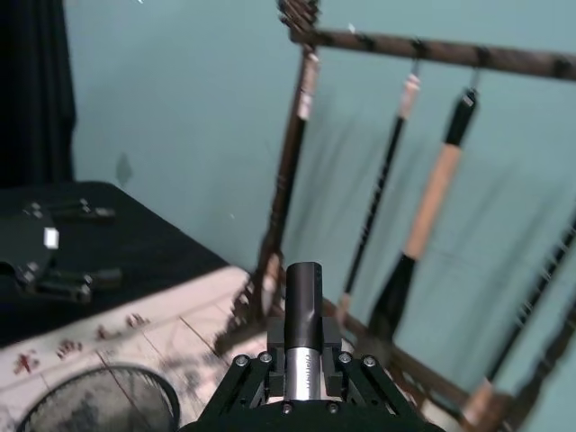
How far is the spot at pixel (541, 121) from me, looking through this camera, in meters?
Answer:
Close to 0.296 m.
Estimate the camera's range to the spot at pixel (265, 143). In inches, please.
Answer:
Depth: 19.4 in.
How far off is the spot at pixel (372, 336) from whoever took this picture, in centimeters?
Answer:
It's roughly 27.7 cm from the lens.
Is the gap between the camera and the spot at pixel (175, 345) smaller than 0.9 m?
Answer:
yes
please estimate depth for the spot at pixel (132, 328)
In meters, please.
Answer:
The depth is 0.406 m.
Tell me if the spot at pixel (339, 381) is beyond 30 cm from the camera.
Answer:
no
